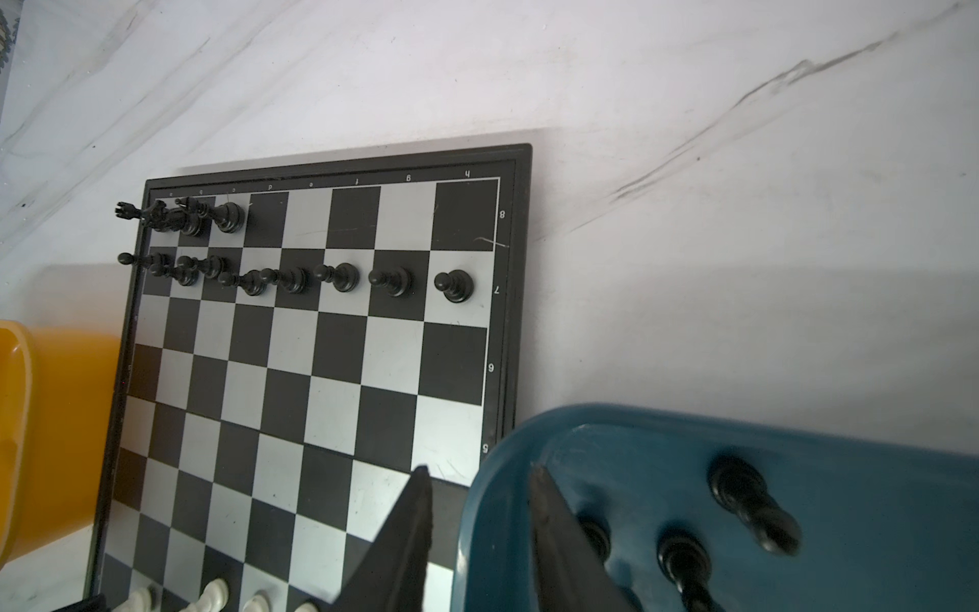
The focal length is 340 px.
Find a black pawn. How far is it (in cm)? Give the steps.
Location: (341, 275)
Edge pixels: (320, 264), (356, 284)
Span in pixels = sqrt((356 - 320)**2 + (284 - 264)**2) = 41 px
Physical span ~ 2.2 cm
Depth = focal length * physical span / span in pixels = 340 * 2.2 / 41 = 18.2 cm
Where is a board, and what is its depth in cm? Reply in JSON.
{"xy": [287, 400], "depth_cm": 20.6}
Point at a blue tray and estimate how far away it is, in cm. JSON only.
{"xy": [882, 504], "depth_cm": 12.7}
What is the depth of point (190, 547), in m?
0.222
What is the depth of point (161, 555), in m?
0.231
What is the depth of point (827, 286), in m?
0.141
